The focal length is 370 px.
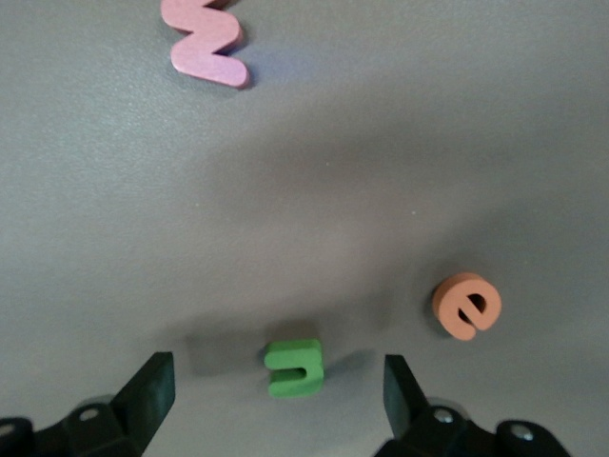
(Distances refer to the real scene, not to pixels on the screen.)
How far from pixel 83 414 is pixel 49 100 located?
0.352ft

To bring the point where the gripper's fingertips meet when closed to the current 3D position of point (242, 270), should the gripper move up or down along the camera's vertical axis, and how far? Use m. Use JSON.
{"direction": "up", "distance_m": 0.043}

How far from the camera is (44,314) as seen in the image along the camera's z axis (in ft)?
0.500

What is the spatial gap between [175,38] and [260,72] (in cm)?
3.1

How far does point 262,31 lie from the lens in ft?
0.418

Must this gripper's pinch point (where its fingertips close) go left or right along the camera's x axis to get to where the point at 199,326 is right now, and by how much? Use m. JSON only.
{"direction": "left", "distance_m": 0.035}

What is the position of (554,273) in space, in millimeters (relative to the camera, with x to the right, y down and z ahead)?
(104, 18, 153)

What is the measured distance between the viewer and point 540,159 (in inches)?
5.54

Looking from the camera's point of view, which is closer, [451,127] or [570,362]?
[451,127]

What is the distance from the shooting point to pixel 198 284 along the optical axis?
0.150 meters

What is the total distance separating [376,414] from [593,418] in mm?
103

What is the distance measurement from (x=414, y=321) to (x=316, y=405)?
5.9cm

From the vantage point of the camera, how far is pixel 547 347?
162 mm

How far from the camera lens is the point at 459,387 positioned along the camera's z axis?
166 mm

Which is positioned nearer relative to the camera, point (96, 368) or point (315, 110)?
point (315, 110)

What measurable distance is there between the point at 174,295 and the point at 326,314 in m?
0.064

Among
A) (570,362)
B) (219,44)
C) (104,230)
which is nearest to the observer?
(219,44)

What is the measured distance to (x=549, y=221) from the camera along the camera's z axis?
0.482ft

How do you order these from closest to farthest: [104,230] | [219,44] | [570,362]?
[219,44] → [104,230] → [570,362]

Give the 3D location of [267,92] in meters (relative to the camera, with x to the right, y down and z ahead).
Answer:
(-0.014, -0.049, 0.133)

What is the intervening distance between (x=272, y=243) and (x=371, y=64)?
0.249 feet

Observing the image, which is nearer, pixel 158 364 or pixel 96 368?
pixel 158 364

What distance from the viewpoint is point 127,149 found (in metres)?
0.136

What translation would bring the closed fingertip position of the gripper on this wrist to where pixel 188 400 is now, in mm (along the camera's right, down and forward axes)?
(-42, 17, 0)

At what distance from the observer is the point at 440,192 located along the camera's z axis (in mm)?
143

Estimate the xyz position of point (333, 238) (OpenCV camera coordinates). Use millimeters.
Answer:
(11, 3, 147)

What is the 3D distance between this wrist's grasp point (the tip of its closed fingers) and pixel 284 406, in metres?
0.020
